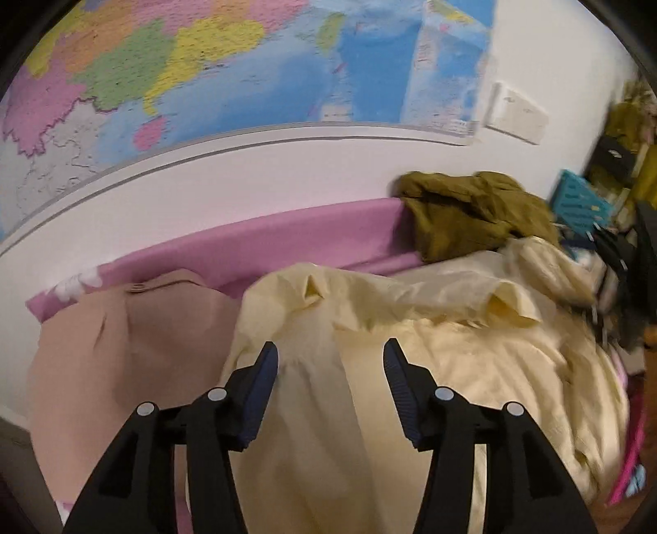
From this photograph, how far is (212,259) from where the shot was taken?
0.865 feet

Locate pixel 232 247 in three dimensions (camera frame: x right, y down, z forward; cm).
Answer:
(-10.9, -3.4, 26.6)

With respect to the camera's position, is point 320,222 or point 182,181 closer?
point 182,181

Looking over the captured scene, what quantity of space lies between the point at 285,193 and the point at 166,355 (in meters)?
0.20

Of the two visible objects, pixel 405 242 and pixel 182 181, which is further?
pixel 405 242

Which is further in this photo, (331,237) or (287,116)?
(331,237)

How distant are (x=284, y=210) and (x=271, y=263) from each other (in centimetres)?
6.7

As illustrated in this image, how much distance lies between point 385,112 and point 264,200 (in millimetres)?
161

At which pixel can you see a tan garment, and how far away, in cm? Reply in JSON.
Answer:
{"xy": [123, 349], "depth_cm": 18.0}

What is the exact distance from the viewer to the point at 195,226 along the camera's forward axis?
0.776ft

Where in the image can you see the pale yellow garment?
(430, 360)

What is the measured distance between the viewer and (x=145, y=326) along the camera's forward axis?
0.658 ft

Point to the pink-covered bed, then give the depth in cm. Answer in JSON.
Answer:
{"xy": [288, 234], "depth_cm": 28.6}

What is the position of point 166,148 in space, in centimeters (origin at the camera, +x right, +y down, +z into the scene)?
(-13.9, -11.0, 16.1)

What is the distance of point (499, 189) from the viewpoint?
36.3cm

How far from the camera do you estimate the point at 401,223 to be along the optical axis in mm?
370

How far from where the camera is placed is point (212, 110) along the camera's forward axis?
0.515 feet

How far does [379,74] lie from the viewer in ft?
0.60

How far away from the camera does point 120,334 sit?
0.19 metres

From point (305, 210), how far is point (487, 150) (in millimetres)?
317
